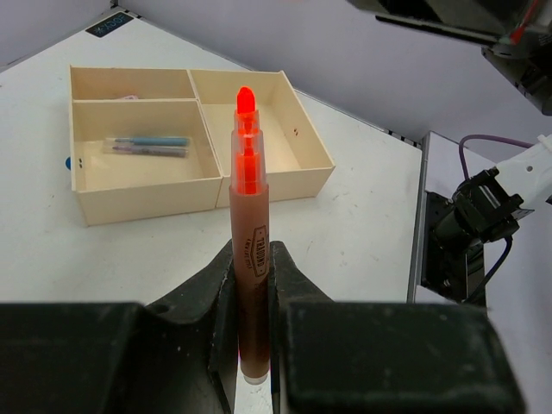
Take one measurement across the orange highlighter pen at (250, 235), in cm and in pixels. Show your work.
Real span: about 1.0 cm
Edges: (232, 235), (267, 235)
Apparent span = 267 - 232 = 35 px
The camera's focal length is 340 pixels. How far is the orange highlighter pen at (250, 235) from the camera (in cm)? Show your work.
Distance = focal length * real span / apparent span = 340 * 1.0 / 35 = 9.7 cm
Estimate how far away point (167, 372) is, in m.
0.05
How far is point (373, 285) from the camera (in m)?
0.47
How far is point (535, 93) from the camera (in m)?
0.21
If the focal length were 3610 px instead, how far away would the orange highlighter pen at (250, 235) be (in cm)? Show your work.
Distance = focal length * real span / apparent span = 3610 * 1.0 / 35 = 103.1 cm
